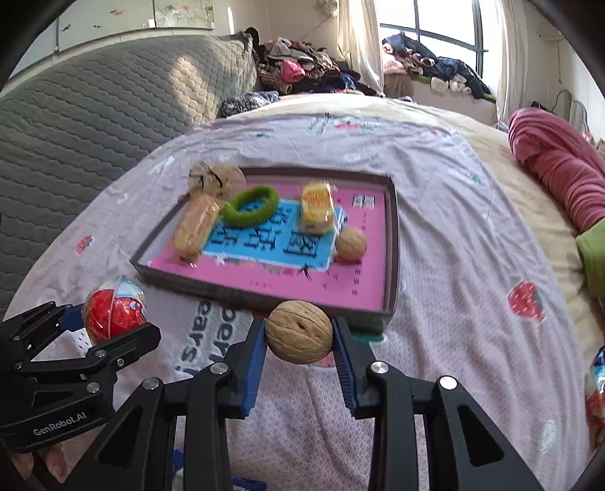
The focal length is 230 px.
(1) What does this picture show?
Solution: Black gripper jaws hold a walnut over a bed, where a shallow pink-lined tray holds packaged snacks, a green ring and another round brown item, with piles of clothes in the background.
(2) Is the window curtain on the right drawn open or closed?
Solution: Open
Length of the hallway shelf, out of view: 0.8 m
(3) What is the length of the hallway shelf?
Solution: The hallway shelf is 0.8 m long.
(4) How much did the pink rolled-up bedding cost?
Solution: The photo can't tell us what it cost.
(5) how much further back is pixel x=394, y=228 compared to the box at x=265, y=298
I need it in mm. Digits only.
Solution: 48
